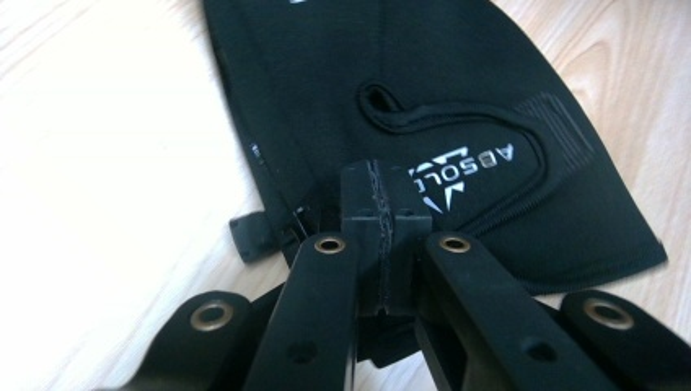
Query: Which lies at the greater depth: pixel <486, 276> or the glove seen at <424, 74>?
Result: The glove seen at <424, 74>.
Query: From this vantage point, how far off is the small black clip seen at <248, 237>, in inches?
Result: 4.2 inches.
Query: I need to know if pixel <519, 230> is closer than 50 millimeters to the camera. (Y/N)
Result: N.
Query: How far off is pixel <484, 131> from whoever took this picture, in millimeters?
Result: 118 millimeters.
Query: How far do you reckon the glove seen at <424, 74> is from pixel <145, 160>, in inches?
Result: 3.9 inches.
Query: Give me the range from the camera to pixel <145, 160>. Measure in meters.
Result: 0.113 meters.
